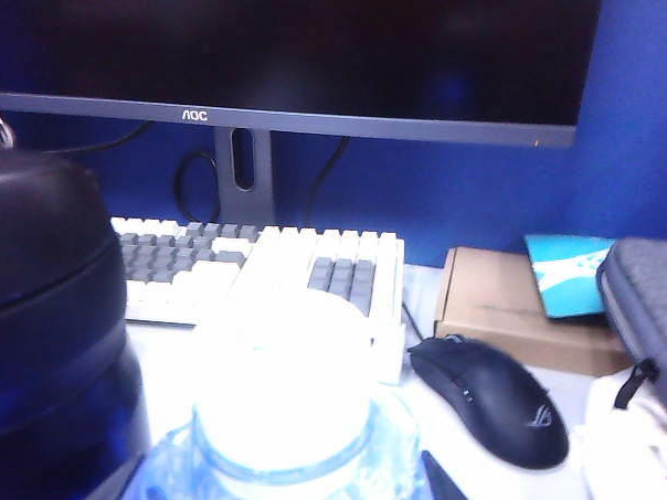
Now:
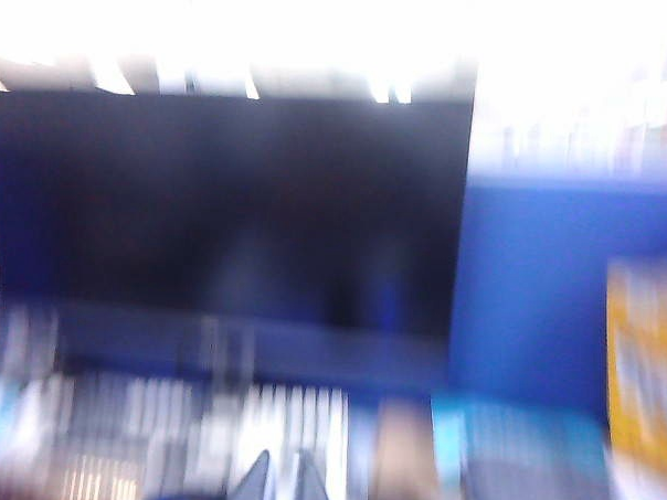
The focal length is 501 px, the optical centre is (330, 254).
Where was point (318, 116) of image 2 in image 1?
out of view
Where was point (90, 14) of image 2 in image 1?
out of view
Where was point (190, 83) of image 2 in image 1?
out of view
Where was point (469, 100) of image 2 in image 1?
out of view
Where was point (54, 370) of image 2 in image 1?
hidden
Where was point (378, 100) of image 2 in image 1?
out of view
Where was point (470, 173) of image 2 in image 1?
out of view
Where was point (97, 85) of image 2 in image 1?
out of view
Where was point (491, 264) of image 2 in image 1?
[643, 10]
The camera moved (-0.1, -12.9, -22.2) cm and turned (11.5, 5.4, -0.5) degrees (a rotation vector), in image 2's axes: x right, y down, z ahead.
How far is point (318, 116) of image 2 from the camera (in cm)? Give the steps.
In image 1: out of view, so can't triangulate
Estimated depth: about 58.7 cm
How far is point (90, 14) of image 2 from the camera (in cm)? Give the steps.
In image 1: out of view, so can't triangulate
Estimated depth: about 68.0 cm
